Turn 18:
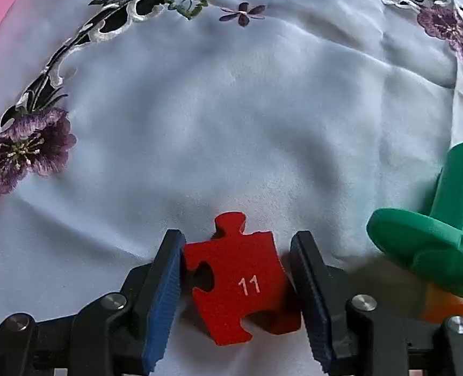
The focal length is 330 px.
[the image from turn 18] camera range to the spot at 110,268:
11.9 cm
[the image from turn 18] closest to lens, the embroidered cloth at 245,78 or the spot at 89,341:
the spot at 89,341
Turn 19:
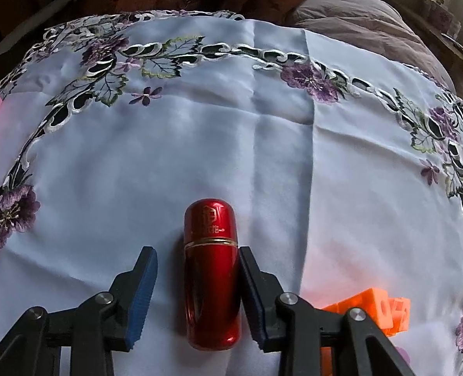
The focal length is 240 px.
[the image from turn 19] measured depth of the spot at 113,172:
13.8 cm
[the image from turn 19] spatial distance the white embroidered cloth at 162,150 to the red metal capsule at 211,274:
8.8 cm
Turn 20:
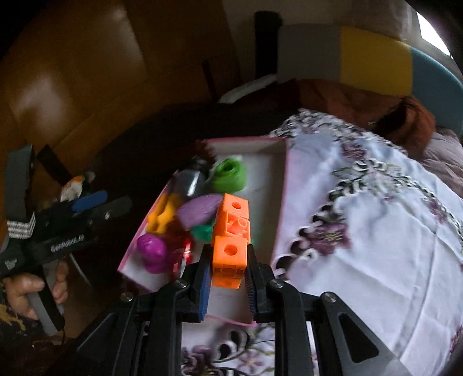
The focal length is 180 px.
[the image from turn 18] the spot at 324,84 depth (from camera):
15.3 cm
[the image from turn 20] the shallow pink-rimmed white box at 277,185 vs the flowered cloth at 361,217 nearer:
the flowered cloth
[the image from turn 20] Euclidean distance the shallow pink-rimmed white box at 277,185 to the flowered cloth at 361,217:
13.9 cm
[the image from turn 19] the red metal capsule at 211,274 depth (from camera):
9.7 cm
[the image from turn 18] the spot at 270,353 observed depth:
10.8 cm
